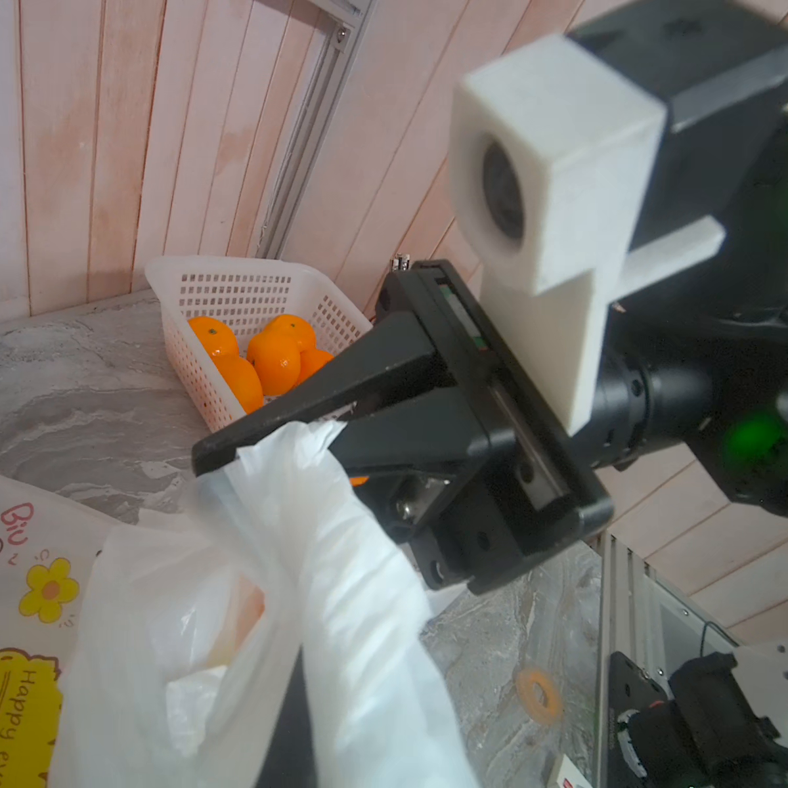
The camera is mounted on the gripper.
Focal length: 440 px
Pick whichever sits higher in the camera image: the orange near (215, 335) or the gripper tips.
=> the orange near (215, 335)
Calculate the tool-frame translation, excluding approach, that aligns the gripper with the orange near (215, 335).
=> left: 133 millimeters / down: 74 millimeters
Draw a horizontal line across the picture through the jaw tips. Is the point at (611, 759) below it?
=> yes
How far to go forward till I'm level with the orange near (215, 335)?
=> 415 millimeters
